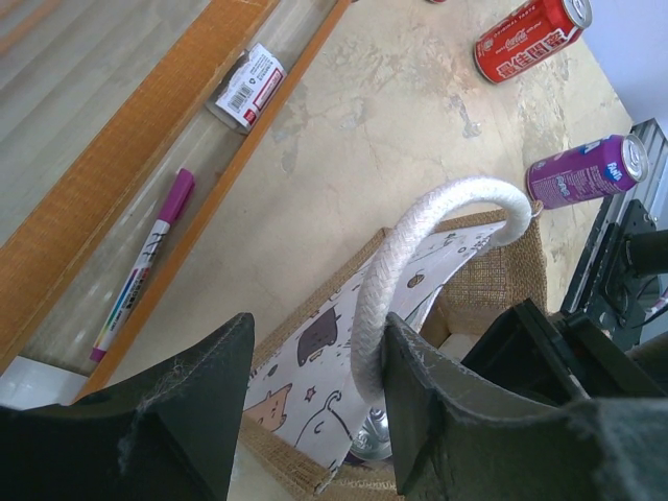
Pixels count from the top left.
Input: How far must the arm move sideways so the gripper is aligned with the pen near (x=180, y=193)?
Output: Left by 10.5 cm
Input: Is the purple Fanta can near (x=603, y=167) on the gripper's right or left side?
Output: Right
Input: Give the along-axis distance from the fingertip plane to the purple Fanta can near (x=603, y=167).
Output: 27.8 cm
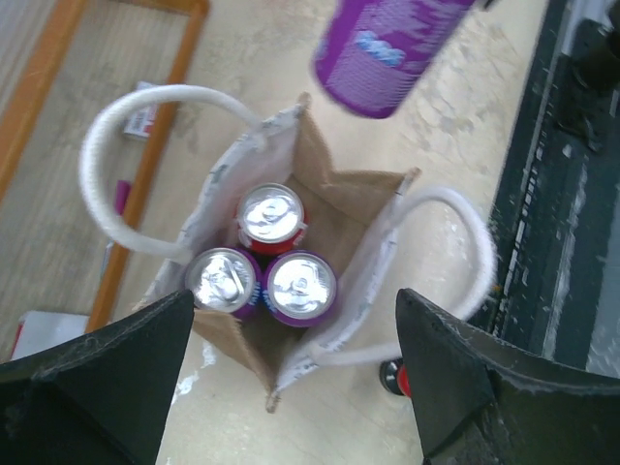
Input: How far must the arm move sideways so the gripper is aligned with the canvas bag near (x=356, y=208)?
Output: Right by 5.1 cm
Input: Is the red can near (x=272, y=218) on the gripper's right or left side?
Output: Left
Input: Give the along-axis distance from the fingertip plane to the canvas bag near (x=356, y=208).
Output: 19.4 cm
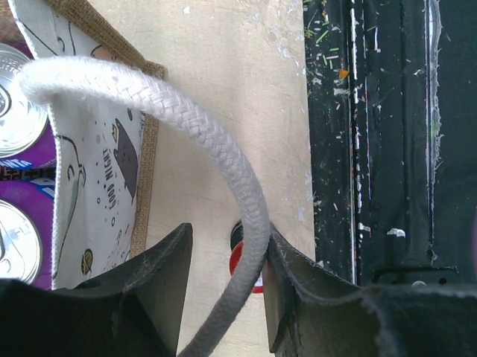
Input: How far must the arm move sideways so the gripper is aligned with the canvas bag near (x=105, y=139)?
Output: Left by 6.6 cm
Input: Is the purple Fanta can near (x=27, y=140) on the gripper's right or left side?
Output: Left
Input: Give the along-axis distance from the fingertip plane to the purple Fanta can near (x=27, y=140).
Output: 2.6 cm
